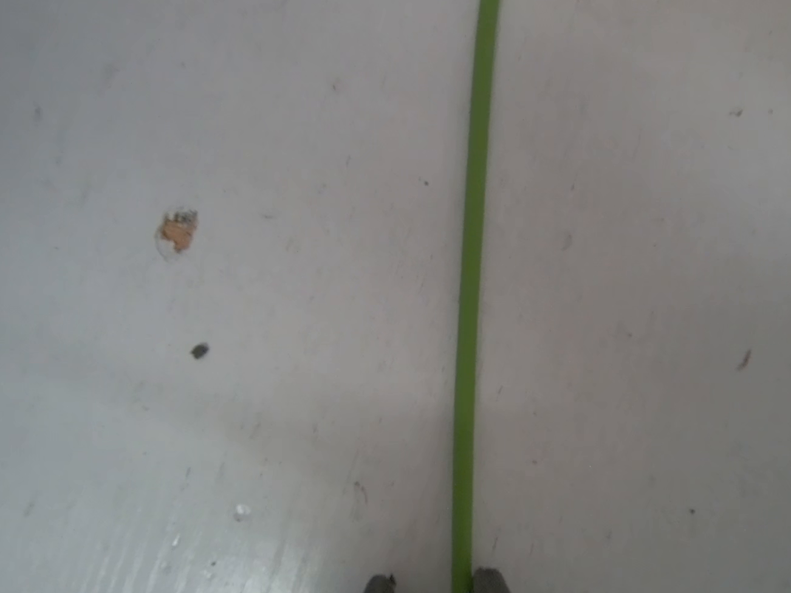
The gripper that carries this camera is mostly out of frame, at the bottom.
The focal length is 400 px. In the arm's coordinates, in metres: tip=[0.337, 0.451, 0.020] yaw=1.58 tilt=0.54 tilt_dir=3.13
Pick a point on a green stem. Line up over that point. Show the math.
Green stem: at (462, 451)
Spot straight below the gripper: (411, 584)
Offset right in the image ~ 0.012 m
Offset up in the image ~ 0.030 m
Image right, in the arm's axes = (cos(yaw), sin(yaw)) = (cos(1.58), sin(1.58)) = (-0.009, 1.000)
Image up, in the arm's axes = (-sin(yaw), cos(yaw)) = (-1.000, -0.009)
Move = offset right * image right + offset up * image up = 0.012 * (-0.009, 1.000) + 0.030 * (-1.000, -0.009) = (-0.030, 0.012) m
Goal = tip + move = (0.337, 0.451) + (-0.030, 0.012) = (0.307, 0.463) m
Length of the move = sqrt((-0.030)**2 + 0.012**2) = 0.032 m
Already lined up (within 0.02 m)? 0.032 >= 0.02, so no
